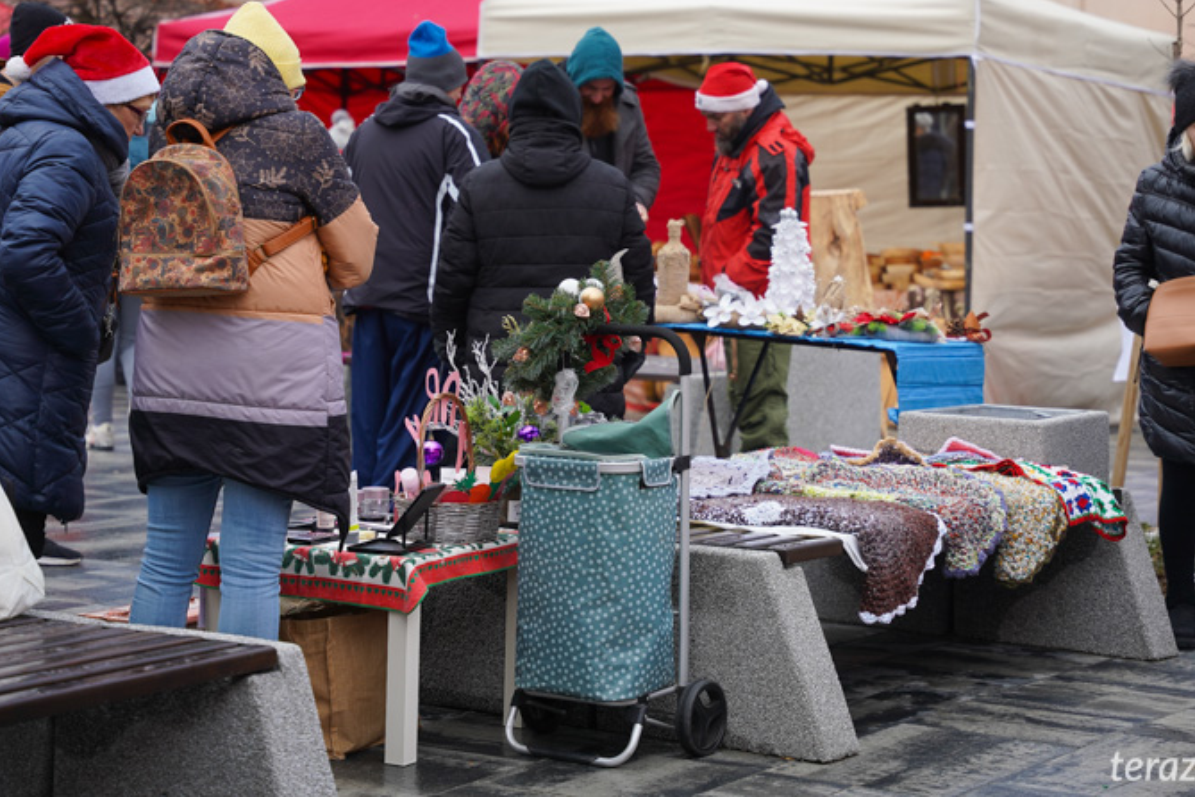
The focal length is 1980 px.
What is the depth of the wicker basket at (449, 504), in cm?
502.3
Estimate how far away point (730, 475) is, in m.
6.03
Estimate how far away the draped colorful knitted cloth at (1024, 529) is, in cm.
583.6
